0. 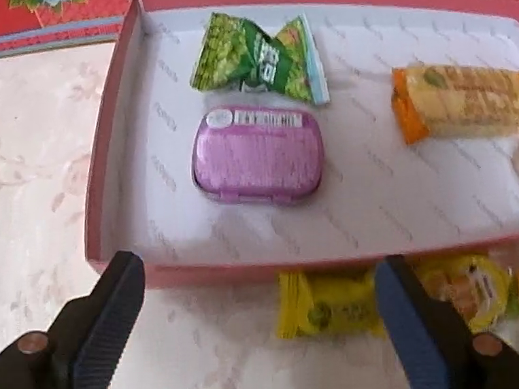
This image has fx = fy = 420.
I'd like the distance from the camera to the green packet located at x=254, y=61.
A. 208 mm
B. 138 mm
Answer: A
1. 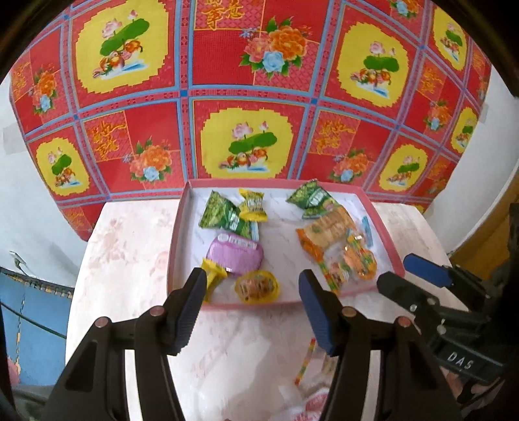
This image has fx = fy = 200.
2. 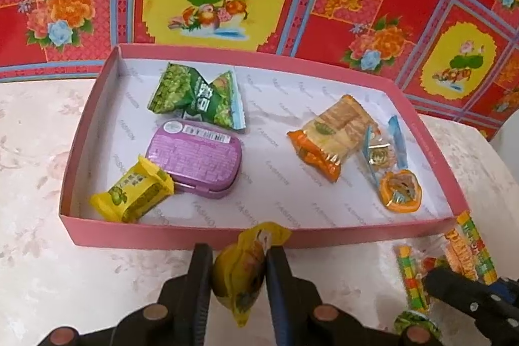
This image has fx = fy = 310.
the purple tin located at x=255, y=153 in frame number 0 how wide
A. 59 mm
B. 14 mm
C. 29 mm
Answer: A
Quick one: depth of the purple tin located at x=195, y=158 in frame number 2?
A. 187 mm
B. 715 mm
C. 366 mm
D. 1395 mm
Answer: A
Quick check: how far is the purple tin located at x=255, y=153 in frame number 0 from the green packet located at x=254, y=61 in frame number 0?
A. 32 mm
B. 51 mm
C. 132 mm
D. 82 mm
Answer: B
